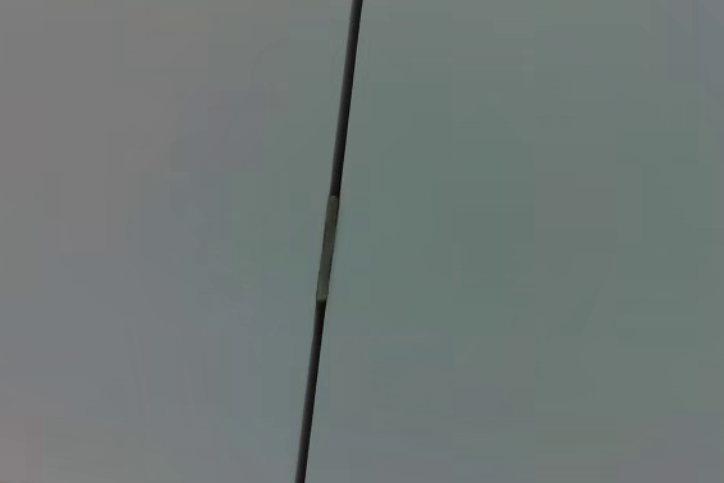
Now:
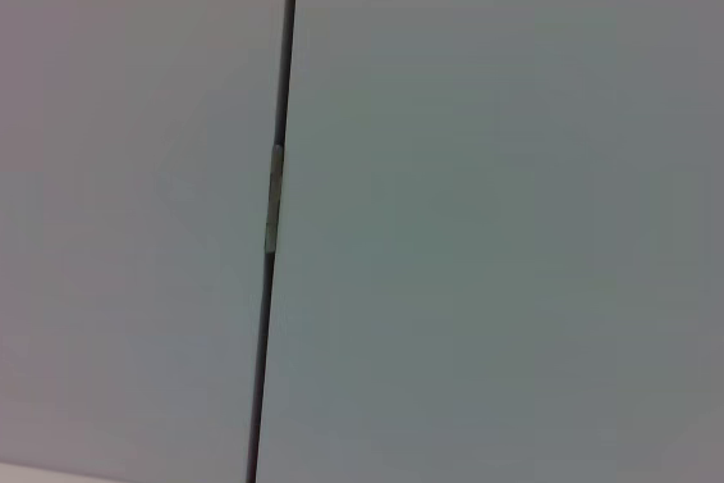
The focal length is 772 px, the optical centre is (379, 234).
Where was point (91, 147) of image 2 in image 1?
[150, 194]
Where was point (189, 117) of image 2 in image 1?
[247, 166]
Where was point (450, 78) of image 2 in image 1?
[507, 135]
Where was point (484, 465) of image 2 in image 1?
out of view
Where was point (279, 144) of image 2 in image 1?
[335, 194]
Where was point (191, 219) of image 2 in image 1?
[244, 266]
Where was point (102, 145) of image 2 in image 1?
[161, 192]
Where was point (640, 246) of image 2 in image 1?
[696, 306]
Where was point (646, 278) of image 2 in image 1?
[702, 339]
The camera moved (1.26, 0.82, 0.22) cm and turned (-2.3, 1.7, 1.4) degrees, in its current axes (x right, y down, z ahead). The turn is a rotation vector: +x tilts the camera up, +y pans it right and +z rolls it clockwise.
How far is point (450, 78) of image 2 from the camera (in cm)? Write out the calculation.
Same point in image 1: (507, 135)
Lens distortion: small
Without the rotation = (507, 135) rotated by (2.3, -1.7, -1.4) degrees = (481, 101)
Shift in x = 481 - 450 = 31 px
Pixels from centre = 481 - 379 = 102 px
Depth = (focal length × move right - pixels from centre × move ahead) / shift = (772 × 1.26 - 102 × 0.22) / 31 = (972.72 - 22.44) / 31 = 950.28 / 31 = 30.7 cm
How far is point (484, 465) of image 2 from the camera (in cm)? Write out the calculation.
Same point in image 1: out of view, so can't triangulate
Estimated depth ≈ 34.8 cm
